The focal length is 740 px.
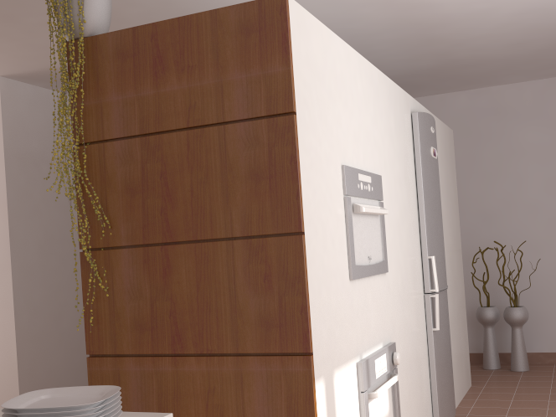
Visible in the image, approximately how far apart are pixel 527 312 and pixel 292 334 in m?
4.38

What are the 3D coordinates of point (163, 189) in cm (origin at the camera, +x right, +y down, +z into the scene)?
(-41, -7, 266)

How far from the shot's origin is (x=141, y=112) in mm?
2699

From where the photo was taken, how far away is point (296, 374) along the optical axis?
2452 mm

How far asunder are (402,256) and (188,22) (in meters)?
1.79

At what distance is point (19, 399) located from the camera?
1.54 meters

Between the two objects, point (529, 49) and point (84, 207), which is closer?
point (84, 207)

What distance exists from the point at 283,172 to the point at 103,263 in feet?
2.58

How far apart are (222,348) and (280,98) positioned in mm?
879

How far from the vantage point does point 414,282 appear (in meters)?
4.10

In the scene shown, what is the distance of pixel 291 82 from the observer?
2488 mm

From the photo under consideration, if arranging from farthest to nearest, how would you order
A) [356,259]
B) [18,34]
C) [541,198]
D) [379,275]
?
[541,198]
[18,34]
[379,275]
[356,259]

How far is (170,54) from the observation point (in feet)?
8.73

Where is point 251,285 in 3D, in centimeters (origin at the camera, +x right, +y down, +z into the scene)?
(-9, 26, 252)

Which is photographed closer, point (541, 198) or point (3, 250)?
point (3, 250)

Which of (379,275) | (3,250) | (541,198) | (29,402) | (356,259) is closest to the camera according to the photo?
(29,402)

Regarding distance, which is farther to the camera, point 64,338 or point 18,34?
point 64,338

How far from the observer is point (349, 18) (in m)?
4.48

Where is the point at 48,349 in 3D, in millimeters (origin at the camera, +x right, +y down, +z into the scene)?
(-1679, 1034, 5335)

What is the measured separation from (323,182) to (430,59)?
3.24 metres

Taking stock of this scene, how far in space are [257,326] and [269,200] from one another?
0.43 meters

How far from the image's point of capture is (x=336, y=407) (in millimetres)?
2634

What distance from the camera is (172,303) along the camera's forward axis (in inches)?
104
